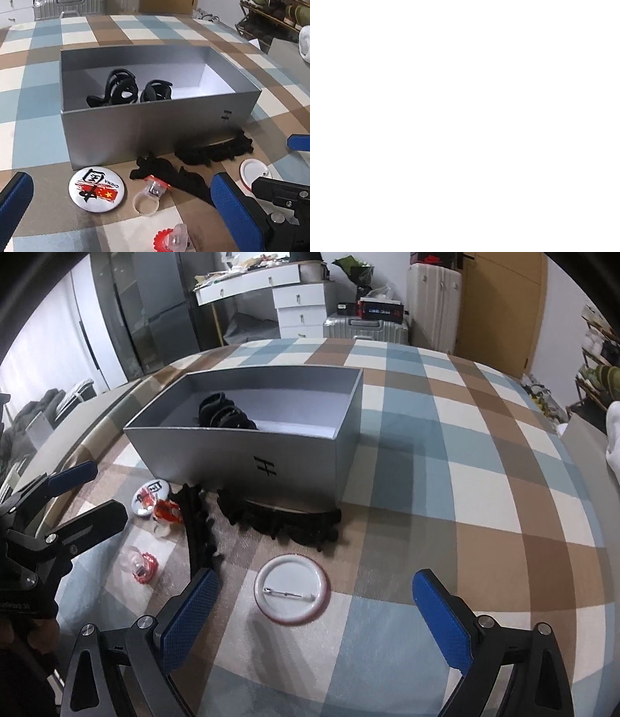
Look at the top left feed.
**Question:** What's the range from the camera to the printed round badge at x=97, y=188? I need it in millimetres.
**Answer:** 150 millimetres

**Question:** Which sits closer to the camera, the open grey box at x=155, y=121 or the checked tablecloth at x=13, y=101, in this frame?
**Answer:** the open grey box

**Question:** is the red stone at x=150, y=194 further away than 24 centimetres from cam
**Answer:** no

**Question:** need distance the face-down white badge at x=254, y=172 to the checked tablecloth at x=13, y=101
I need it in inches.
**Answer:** 11.1 inches

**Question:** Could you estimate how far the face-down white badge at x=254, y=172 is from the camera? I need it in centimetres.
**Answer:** 19.4 centimetres

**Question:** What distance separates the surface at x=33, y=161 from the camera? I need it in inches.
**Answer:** 6.3 inches

